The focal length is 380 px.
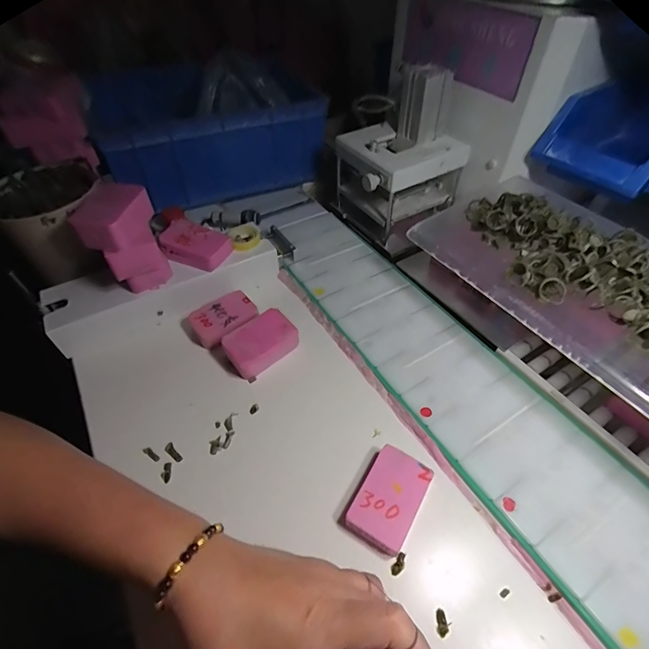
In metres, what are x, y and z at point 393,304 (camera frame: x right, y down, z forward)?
(0.081, -0.023, 0.449)

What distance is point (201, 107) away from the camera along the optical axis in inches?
22.58

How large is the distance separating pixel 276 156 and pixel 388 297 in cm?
31.7

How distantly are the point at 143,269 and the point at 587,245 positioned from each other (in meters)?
0.413

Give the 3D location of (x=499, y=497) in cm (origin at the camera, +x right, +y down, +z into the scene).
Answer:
(14.0, 13.9, 30.7)

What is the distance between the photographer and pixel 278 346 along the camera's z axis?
15.33 inches

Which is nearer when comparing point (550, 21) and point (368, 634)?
point (368, 634)

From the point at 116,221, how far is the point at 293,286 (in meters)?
0.205

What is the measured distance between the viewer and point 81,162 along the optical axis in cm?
43.5

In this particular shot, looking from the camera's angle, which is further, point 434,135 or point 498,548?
point 434,135

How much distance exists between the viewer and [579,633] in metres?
0.257

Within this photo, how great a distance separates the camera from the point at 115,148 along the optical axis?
50.1cm

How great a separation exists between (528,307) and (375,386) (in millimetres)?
156

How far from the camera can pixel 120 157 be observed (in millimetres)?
489

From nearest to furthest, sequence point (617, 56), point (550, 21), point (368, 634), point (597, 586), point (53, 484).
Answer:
point (368, 634), point (53, 484), point (597, 586), point (550, 21), point (617, 56)

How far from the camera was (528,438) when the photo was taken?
336 mm

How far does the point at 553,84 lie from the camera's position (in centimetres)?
41.1

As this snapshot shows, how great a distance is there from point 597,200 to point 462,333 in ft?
1.182

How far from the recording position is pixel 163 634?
24.9cm

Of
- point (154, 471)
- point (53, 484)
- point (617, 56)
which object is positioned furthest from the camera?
point (617, 56)

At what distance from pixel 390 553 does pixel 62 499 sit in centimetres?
22.5

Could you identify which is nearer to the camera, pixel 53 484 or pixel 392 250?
pixel 53 484

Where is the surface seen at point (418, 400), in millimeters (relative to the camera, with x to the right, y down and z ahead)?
(90, 73, 367)
